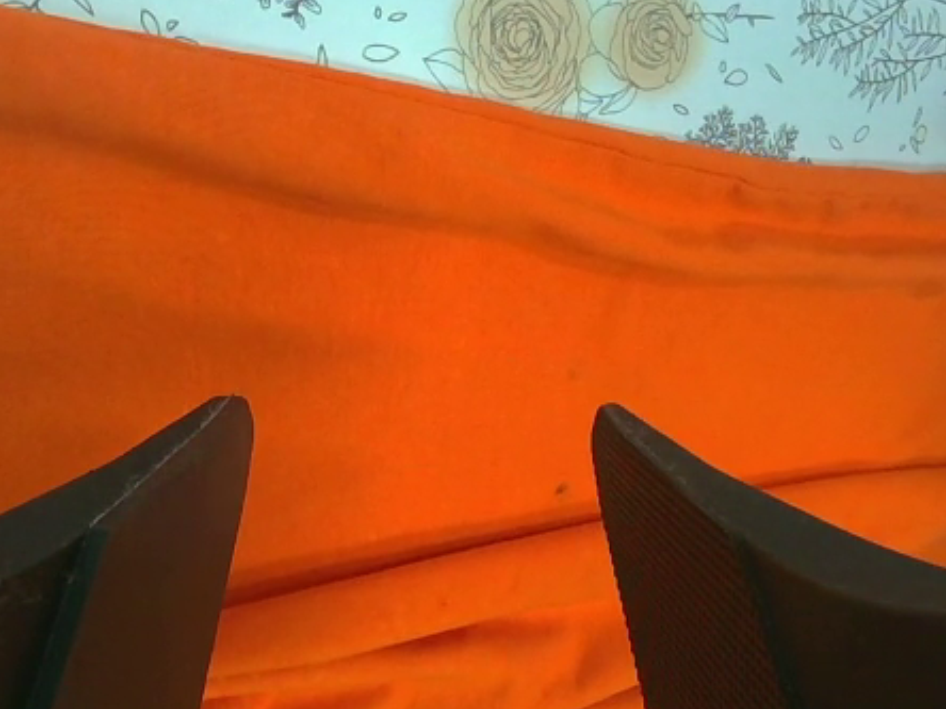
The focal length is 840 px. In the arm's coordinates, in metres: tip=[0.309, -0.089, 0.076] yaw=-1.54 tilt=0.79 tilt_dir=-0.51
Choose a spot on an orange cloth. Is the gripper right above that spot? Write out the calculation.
Orange cloth: pixel (43, 235)
Spot straight below the gripper: (305, 347)
Offset right in the image ≈ -0.056 m
Offset up in the image ≈ 0.030 m
Image right, in the arm's axes = (cos(yaw), sin(yaw)) = (cos(-1.54), sin(-1.54)) = (0.031, -1.000)
Image up, in the arm's axes = (-sin(yaw), cos(yaw)) = (1.000, 0.031)
Move = offset right × image right + offset up × image up = -0.056 × (0.031, -1.000) + 0.030 × (1.000, 0.031) = (0.028, 0.057) m
New position = tip + move = (0.309, -0.089) + (0.028, 0.057) = (0.337, -0.032) m
Length of the move = √(0.028² + 0.057²) = 0.064 m
Lined up (within 0.02 m)? 0.064 ≥ 0.02, so no
